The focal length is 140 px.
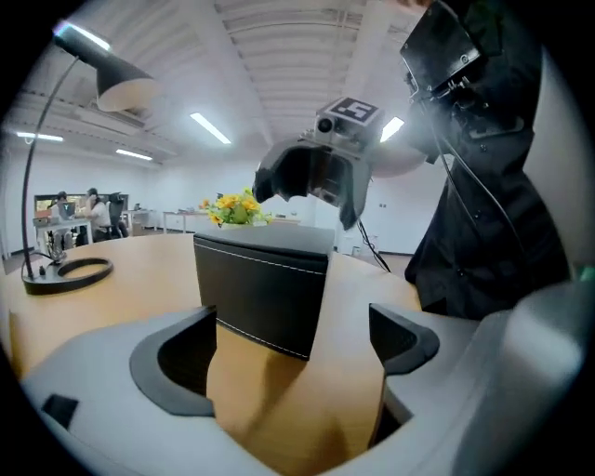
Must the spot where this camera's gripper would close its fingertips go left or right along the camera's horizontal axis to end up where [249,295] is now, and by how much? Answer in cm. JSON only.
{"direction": "left", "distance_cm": 4.8}

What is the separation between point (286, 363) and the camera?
99 millimetres

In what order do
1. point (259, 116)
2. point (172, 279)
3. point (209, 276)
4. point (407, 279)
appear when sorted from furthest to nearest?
point (259, 116), point (407, 279), point (172, 279), point (209, 276)

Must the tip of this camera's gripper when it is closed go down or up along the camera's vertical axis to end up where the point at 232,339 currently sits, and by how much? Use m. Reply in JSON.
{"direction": "down", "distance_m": 0.052}

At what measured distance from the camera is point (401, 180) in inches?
128.98

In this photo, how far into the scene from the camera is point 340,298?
211 mm

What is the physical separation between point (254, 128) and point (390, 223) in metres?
4.350

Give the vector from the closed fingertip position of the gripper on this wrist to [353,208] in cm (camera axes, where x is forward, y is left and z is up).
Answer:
(0.6, -4.0, 7.6)

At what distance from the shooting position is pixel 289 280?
0.315 ft

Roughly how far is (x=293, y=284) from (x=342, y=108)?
0.210 metres

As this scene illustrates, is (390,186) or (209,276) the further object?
(390,186)

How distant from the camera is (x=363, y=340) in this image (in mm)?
126

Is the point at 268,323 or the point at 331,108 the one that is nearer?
the point at 268,323

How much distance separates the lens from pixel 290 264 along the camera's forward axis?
9.4cm

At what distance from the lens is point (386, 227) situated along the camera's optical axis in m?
3.496

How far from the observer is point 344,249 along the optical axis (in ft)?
11.085

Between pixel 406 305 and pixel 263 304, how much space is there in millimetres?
231

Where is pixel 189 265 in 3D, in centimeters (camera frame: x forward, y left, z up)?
(25.8, 23.5, -6.6)

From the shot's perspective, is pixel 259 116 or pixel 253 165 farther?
pixel 253 165

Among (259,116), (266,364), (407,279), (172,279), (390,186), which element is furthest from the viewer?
(390,186)

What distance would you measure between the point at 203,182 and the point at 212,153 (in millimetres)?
898

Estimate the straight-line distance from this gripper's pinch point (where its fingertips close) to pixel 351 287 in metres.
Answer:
0.175

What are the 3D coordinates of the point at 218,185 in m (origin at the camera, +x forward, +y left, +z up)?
(3.513, 2.195, 1.386)

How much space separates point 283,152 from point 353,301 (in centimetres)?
23.8

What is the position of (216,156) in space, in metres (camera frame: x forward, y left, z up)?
(3.429, 2.354, 2.270)

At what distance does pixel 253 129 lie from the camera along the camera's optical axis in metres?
3.001

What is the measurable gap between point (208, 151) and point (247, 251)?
488.7 centimetres
